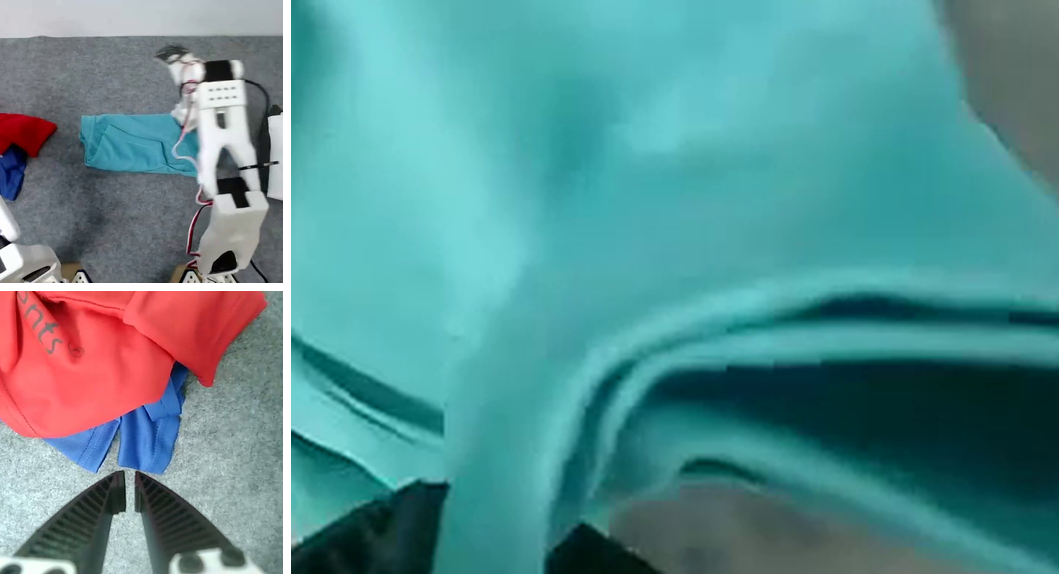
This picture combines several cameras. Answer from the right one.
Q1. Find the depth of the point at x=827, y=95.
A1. 19.6 centimeters

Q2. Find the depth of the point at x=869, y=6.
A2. 19.6 centimeters

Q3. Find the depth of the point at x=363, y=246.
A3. 19.6 centimeters

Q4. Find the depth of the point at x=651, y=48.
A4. 19.4 centimeters

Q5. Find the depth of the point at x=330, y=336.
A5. 19.9 centimeters

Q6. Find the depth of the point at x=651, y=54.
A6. 19.4 centimeters

